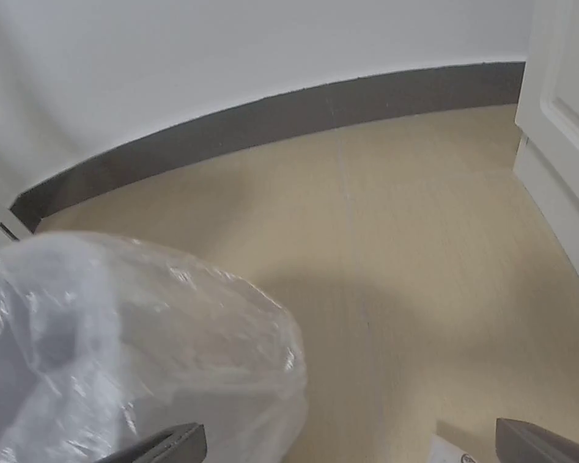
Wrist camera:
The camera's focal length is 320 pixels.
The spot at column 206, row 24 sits 47.4 cm from the camera.
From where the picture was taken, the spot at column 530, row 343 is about 25.1 cm away.
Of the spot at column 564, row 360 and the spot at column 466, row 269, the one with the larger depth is the spot at column 466, row 269.
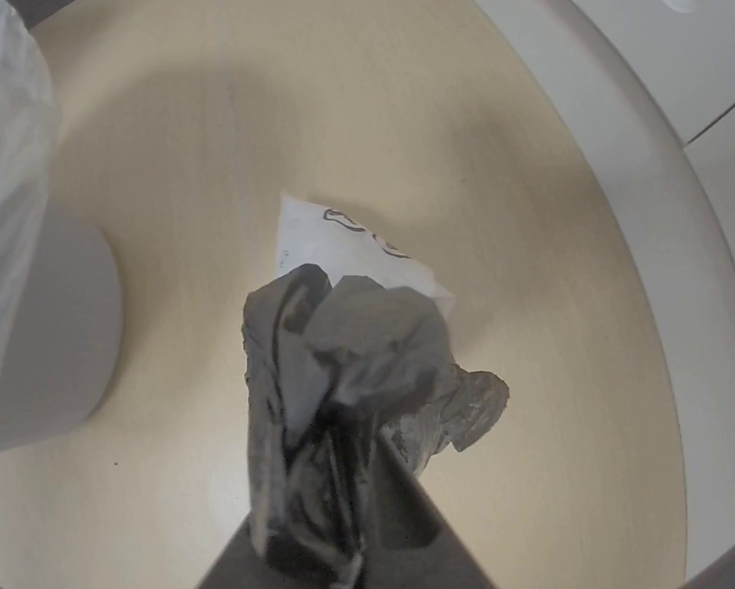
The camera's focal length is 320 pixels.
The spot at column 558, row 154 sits 22.2 cm from the camera.
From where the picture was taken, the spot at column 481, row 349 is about 19.6 cm away.
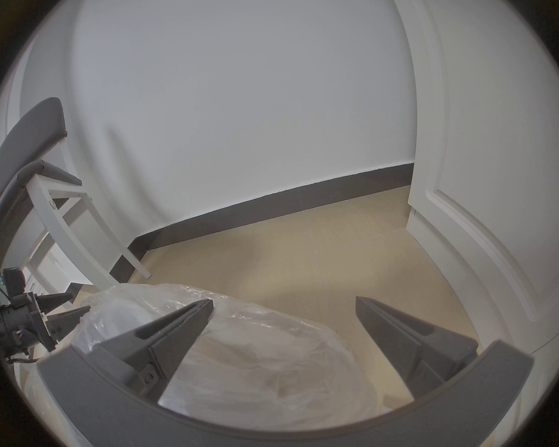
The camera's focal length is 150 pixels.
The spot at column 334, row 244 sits 39.1 cm from the camera.
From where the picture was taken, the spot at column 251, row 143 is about 41.2 cm away.
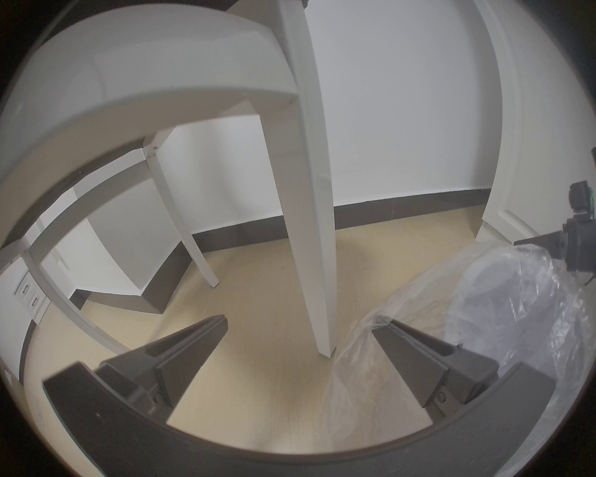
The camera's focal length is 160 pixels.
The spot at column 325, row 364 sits 24.4 cm from the camera.
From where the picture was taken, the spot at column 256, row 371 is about 24.8 cm away.
